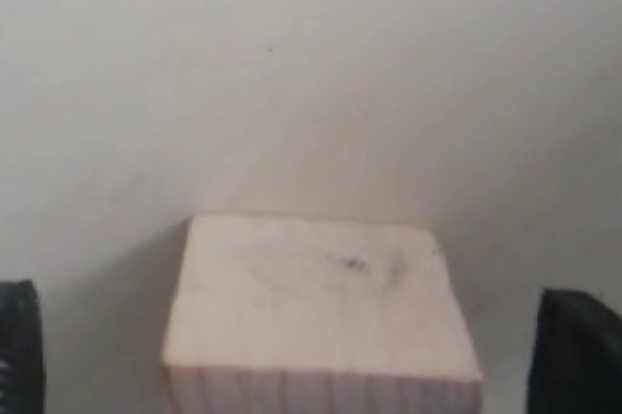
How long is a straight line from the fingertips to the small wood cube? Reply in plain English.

1.5 centimetres.

